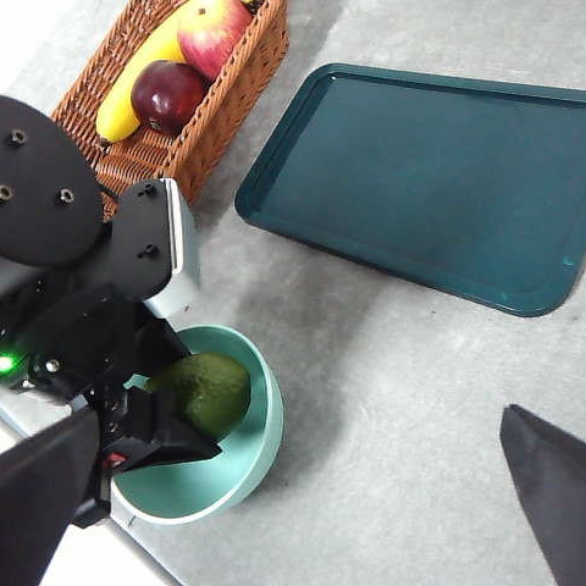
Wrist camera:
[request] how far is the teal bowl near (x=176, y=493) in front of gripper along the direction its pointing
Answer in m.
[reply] 0.163 m
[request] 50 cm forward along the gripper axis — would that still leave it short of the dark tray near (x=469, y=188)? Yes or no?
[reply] no
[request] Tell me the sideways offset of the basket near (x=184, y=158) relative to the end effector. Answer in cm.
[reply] left by 9.0 cm
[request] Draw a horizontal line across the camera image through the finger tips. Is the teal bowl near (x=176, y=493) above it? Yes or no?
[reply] no
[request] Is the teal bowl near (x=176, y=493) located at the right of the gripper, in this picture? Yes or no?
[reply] no
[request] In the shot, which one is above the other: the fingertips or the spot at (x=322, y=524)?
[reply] the fingertips
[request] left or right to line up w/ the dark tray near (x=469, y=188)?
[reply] right
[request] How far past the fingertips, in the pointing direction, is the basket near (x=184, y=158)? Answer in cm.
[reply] 34.0 cm
